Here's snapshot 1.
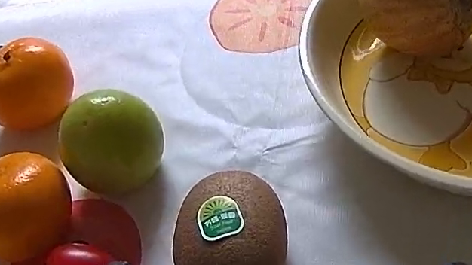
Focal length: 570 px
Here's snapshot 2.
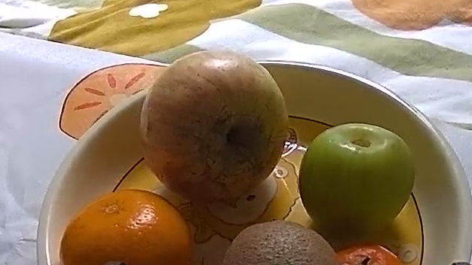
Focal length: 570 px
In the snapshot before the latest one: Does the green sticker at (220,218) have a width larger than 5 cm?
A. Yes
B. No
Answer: B. No
